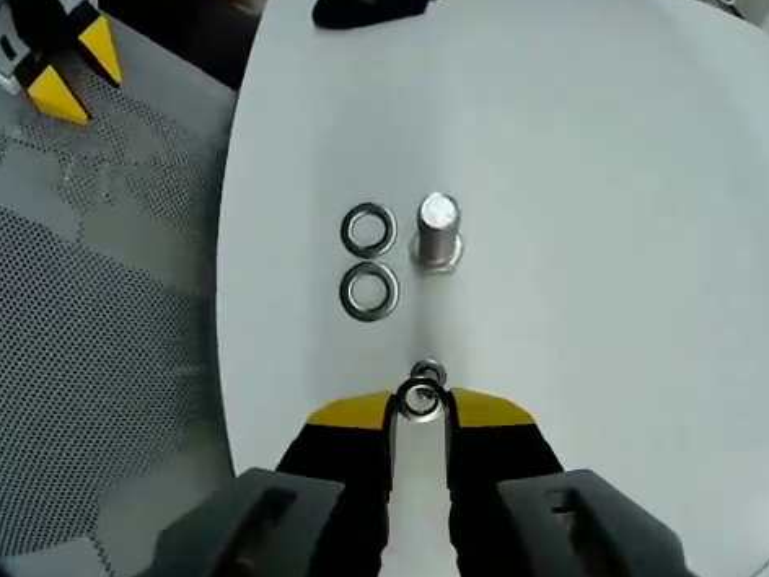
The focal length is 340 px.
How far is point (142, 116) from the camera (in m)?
0.19
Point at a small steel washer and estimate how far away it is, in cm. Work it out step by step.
Position in the image: (369, 268)
Edges: (369, 261), (369, 321)
Size in the image = 321 - 261 = 60 px
Actual size: about 3.6 cm
Distance = focal length * actual size / size in the image = 340 * 3.6 / 60 = 20.4 cm
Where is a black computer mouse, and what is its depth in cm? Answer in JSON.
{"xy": [357, 2], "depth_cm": 25.9}
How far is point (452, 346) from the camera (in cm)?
19.1
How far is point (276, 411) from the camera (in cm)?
18.9
